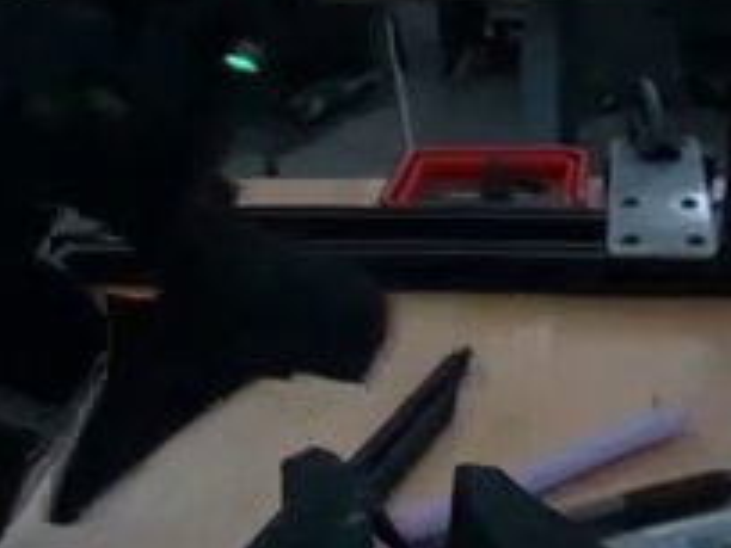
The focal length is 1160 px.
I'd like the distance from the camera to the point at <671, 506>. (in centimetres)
About 39.7 cm.
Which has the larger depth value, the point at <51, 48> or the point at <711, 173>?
The point at <711, 173>.
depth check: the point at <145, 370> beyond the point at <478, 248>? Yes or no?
No.
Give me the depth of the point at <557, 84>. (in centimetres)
About 216.1 cm.
